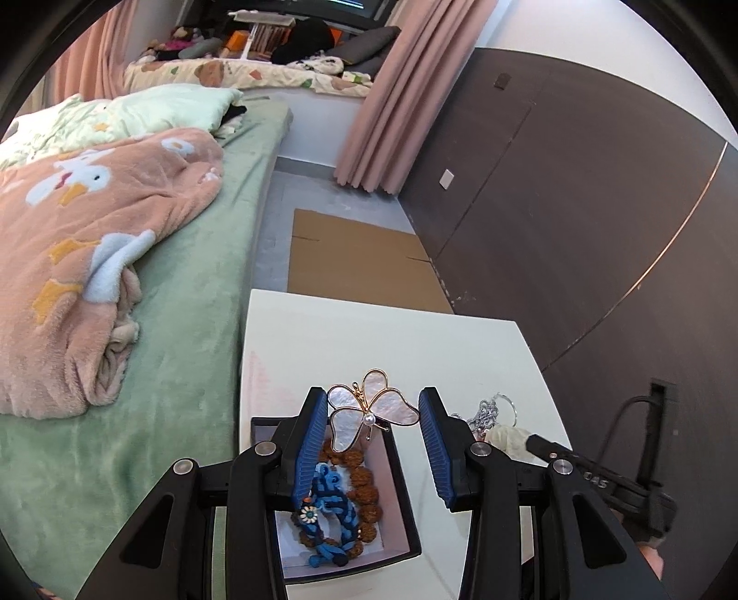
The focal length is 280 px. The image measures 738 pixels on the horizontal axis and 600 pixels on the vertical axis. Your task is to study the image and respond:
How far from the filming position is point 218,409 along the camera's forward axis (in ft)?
0.723

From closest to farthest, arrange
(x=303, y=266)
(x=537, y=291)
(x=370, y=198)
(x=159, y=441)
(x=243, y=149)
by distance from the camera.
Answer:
(x=159, y=441)
(x=243, y=149)
(x=537, y=291)
(x=303, y=266)
(x=370, y=198)

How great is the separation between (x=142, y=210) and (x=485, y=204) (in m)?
1.126

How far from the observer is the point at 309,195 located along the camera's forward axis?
4.612 ft

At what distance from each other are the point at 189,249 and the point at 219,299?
0.103 metres

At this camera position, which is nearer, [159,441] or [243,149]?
[159,441]

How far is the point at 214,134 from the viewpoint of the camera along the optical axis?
1.779 feet

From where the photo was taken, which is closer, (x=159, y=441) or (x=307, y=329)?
(x=159, y=441)

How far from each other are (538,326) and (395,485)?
2.562 feet

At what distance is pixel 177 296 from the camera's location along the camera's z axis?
0.266 meters

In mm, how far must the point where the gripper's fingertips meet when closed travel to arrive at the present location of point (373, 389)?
3

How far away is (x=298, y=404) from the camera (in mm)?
249

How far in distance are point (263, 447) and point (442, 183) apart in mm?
1486

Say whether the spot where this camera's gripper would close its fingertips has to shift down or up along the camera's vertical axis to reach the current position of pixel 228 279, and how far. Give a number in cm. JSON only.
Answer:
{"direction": "up", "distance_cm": 8.6}

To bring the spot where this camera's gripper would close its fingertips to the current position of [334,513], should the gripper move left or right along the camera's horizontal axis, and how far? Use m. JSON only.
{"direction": "left", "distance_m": 0.029}

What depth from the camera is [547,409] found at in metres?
0.364

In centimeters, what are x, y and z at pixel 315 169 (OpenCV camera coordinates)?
(-33.8, -91.7, 152.6)

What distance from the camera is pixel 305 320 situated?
1.028 feet

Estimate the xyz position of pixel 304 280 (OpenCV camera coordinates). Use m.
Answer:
(-0.239, -0.143, 0.985)

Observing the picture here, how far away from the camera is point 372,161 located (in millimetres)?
1430

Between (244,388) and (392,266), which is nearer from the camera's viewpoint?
(244,388)

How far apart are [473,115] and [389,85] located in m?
0.443

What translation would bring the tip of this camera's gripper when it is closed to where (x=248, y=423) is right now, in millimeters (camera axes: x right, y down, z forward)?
(-106, 53, 88)

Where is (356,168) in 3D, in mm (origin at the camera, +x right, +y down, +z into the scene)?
(-83, -860, 1441)

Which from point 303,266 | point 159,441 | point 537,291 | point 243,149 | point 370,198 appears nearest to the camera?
point 159,441

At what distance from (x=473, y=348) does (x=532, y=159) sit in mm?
851

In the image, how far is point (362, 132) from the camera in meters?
1.247
